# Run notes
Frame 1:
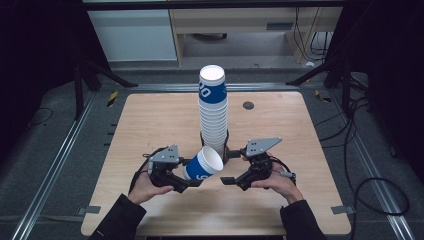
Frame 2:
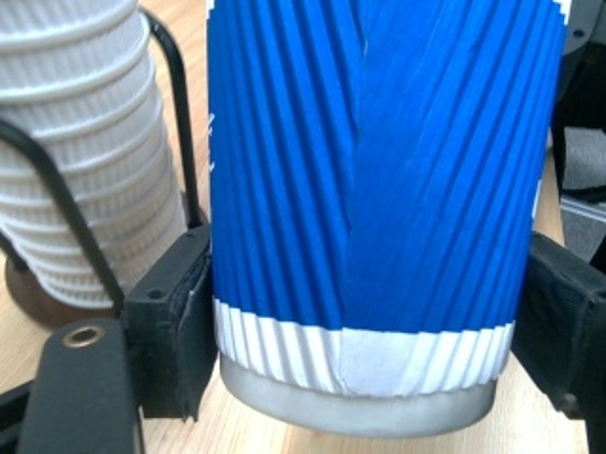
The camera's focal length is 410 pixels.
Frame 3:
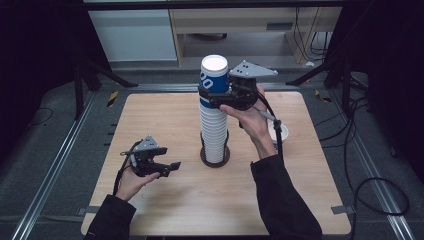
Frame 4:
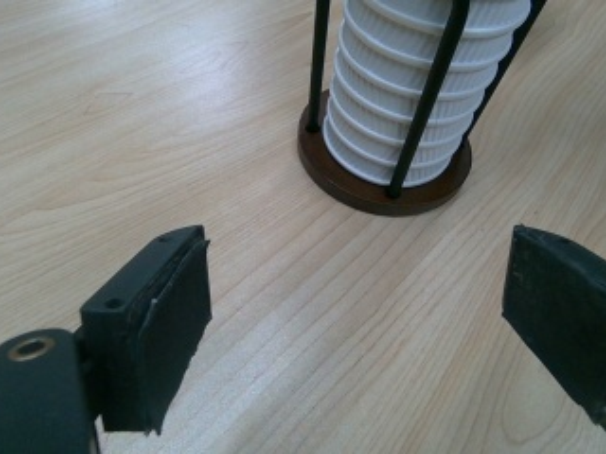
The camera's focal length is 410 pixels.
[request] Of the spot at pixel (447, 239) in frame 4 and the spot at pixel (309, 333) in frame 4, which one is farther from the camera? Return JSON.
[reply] {"result": "spot at pixel (447, 239) in frame 4"}
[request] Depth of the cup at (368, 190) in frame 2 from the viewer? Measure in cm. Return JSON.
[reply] {"result_cm": 5.6}
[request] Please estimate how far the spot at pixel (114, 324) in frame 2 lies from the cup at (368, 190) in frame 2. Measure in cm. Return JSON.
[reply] {"result_cm": 4.6}
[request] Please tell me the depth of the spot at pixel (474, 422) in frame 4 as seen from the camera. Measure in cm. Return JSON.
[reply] {"result_cm": 16.8}
